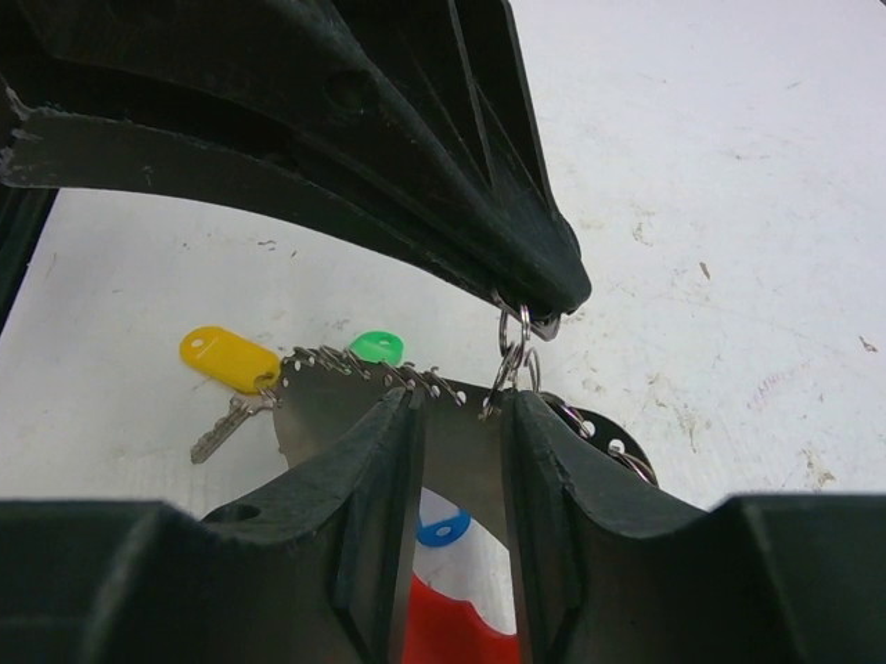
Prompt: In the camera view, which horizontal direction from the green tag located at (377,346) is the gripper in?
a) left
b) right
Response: b)

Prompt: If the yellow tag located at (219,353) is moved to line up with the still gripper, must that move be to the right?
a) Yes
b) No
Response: a)

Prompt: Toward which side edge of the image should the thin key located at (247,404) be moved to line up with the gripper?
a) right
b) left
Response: a)

